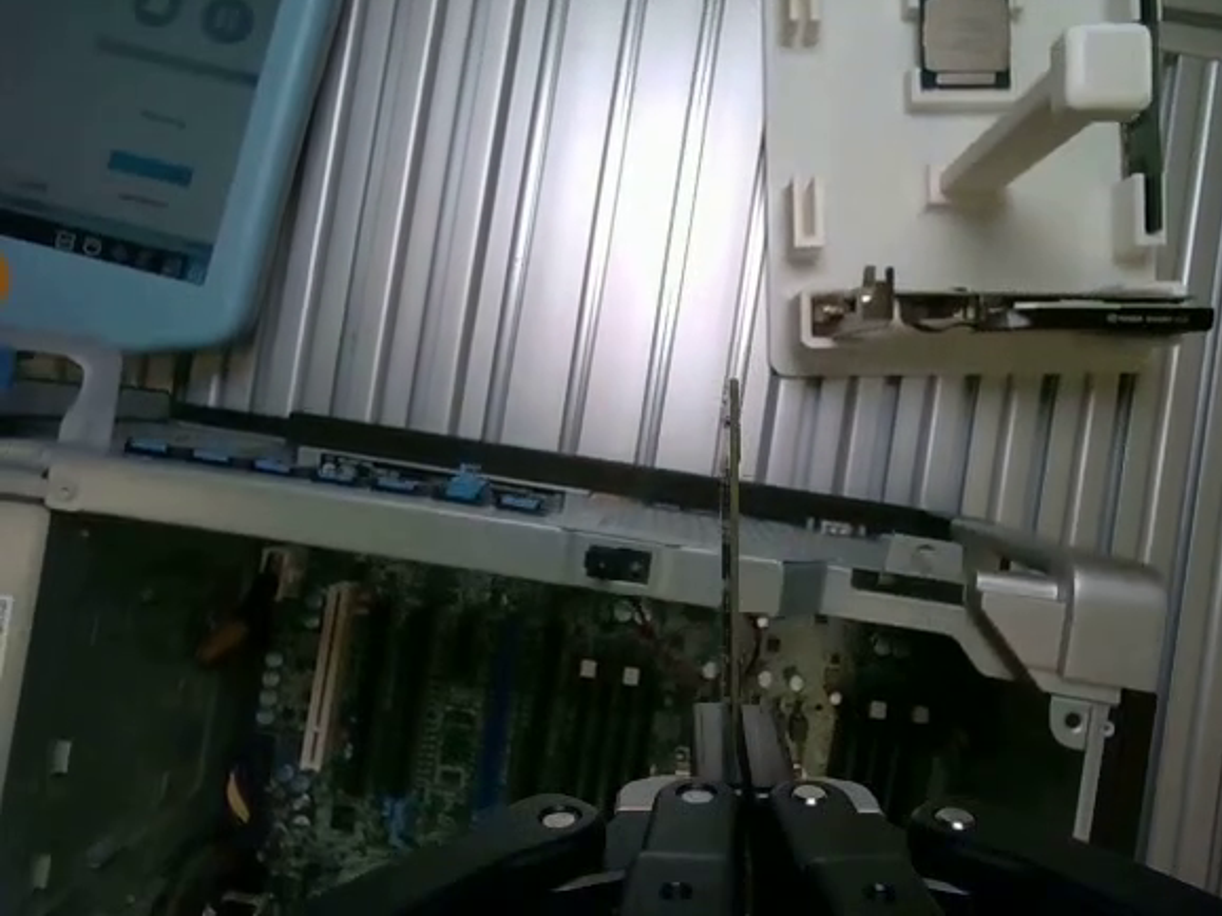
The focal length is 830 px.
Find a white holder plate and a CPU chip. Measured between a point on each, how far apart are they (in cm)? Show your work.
White holder plate: at (868, 178), depth ≈ 41.8 cm
CPU chip: at (961, 28), depth ≈ 40.7 cm
Offset across the image ≈ 8.4 cm
Depth offset = 41.8 - 40.7 = 1.1 cm
Total distance = √(offset across the image² + depth offset²) = √(8.4² + 1.1²) = 8.5 cm
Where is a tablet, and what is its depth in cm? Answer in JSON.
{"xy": [127, 93], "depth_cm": 38.9}
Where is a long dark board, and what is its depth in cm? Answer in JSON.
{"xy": [1058, 311], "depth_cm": 34.4}
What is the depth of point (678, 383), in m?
0.422
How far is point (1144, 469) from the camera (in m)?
0.426
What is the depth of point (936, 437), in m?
0.425
